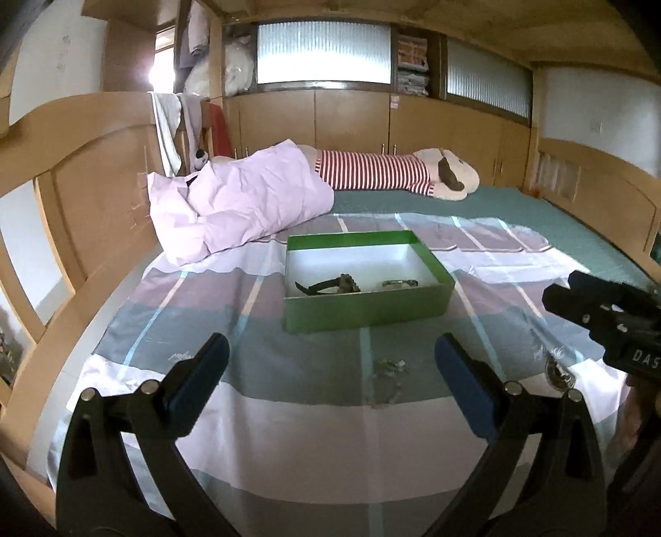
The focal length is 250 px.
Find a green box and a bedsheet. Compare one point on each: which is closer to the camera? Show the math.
Green box: at (372, 256), depth ≈ 55.7 cm
Bedsheet: at (299, 444), depth ≈ 23.2 cm
Compare the depths: 23.2 < 55.7
Answer: bedsheet
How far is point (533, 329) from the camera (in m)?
0.350
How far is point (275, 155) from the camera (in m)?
0.763
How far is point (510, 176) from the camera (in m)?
1.322
